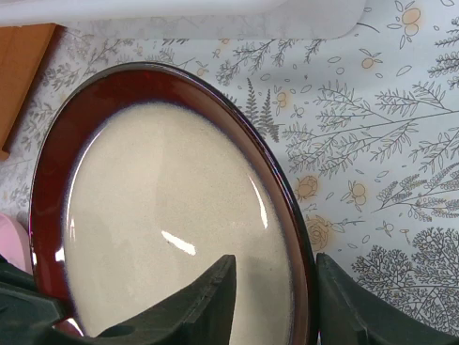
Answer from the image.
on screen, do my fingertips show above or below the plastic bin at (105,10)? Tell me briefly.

In the image, the fingertips are below the plastic bin at (105,10).

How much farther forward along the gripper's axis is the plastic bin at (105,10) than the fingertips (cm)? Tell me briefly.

Roughly 19.0 cm.

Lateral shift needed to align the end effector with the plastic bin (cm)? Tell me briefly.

Roughly 12.0 cm left.

